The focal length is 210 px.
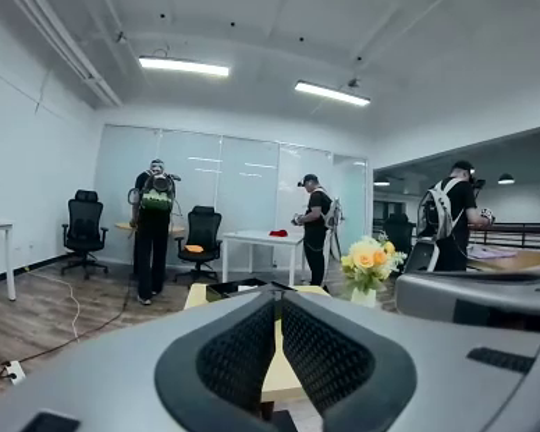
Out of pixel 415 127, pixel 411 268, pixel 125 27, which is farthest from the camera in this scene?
pixel 415 127

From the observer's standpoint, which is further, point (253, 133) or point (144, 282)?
point (253, 133)

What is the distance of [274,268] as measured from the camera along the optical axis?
3770 millimetres

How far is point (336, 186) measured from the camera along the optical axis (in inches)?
166.32

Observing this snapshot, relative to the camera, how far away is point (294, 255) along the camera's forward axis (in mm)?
2470

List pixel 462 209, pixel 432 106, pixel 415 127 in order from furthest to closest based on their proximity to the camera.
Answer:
pixel 415 127, pixel 432 106, pixel 462 209

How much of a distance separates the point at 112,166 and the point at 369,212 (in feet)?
16.875

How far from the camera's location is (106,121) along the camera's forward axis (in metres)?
2.986

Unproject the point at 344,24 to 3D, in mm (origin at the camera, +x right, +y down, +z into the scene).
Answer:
(1076, -2750, 2203)

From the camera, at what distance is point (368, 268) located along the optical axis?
466mm

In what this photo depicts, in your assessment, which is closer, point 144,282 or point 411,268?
point 411,268

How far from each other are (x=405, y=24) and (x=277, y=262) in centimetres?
431.0

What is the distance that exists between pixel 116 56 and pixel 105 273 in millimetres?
3361

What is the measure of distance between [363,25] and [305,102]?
1.898 meters

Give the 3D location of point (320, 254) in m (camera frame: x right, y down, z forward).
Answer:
(0.652, 0.503, 2.672)

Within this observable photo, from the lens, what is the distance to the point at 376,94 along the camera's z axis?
3.574 meters

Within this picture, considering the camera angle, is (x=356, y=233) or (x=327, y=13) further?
(x=356, y=233)

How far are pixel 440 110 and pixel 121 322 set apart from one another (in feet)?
16.097

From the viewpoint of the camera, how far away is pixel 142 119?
3171mm

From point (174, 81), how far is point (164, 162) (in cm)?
157.5

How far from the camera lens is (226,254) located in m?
2.765

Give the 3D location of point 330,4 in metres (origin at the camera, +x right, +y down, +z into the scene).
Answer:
(0.793, -2.769, 1.905)

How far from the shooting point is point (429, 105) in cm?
271.0
